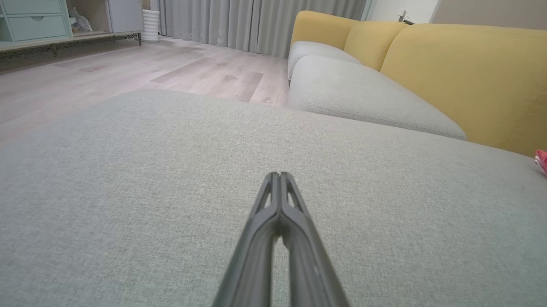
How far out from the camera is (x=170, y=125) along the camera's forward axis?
1.034 ft

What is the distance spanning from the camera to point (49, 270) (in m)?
0.140

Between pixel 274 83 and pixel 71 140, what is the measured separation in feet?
6.510

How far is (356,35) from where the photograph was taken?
2221 mm

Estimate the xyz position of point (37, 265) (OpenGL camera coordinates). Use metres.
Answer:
(-0.160, -0.076, -0.142)

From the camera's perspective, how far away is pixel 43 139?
263 mm

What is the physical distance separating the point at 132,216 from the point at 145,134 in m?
0.137

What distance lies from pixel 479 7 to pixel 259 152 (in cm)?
165.6

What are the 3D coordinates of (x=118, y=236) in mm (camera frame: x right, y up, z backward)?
(-119, -64, -167)

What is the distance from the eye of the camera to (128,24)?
7.540 ft

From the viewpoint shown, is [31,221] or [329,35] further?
[329,35]

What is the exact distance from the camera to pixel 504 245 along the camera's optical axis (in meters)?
0.208

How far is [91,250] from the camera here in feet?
0.510

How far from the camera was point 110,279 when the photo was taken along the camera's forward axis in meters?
0.143

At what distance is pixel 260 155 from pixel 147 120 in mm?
180

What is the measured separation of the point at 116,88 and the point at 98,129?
1.395 m

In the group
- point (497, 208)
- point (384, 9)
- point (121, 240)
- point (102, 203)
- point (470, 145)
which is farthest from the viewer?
point (384, 9)

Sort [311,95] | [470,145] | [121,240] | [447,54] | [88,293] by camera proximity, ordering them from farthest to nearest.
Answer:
[447,54], [311,95], [470,145], [121,240], [88,293]

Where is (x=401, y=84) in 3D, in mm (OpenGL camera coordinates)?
(730, 395, -1247)

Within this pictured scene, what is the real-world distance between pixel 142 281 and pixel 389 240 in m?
0.200

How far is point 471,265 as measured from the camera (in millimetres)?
186

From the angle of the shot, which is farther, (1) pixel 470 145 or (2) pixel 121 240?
(1) pixel 470 145

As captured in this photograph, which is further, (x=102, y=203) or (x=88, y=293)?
(x=102, y=203)
